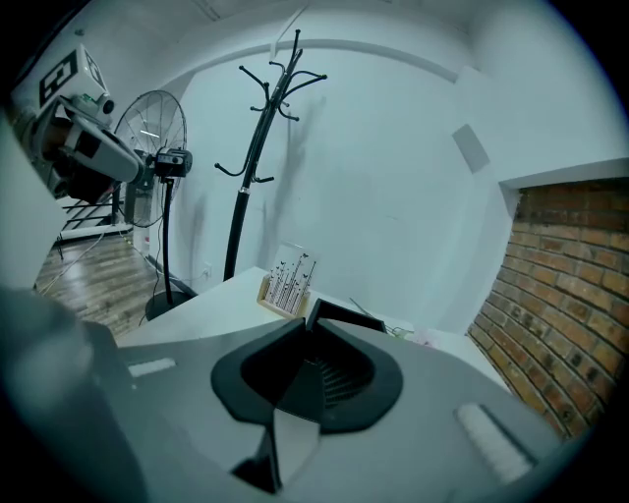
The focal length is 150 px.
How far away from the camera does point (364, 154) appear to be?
0.623 metres

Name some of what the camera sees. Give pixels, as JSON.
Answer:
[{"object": "round-caged fan", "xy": [147, 129]}]

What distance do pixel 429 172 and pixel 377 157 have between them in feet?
0.881

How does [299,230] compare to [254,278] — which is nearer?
[254,278]

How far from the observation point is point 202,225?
2.914 ft

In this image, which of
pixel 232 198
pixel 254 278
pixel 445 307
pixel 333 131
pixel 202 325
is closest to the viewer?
pixel 202 325

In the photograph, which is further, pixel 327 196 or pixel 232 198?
pixel 232 198

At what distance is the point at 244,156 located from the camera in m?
0.744

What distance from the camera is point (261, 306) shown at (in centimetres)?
29.0

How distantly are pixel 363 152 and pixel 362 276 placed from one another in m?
0.604

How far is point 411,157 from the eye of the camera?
22.65 inches

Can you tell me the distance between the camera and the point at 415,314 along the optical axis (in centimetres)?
66.7

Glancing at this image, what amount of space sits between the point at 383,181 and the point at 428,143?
0.327 metres

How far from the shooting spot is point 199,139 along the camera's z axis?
2.623ft

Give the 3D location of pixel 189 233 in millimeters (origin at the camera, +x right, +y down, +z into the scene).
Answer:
(-952, -102, 935)

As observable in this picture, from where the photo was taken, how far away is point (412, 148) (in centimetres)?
56.6

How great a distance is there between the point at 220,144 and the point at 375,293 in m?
1.295

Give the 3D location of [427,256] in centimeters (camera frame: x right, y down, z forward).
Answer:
(55.4, 5.0, 62.7)
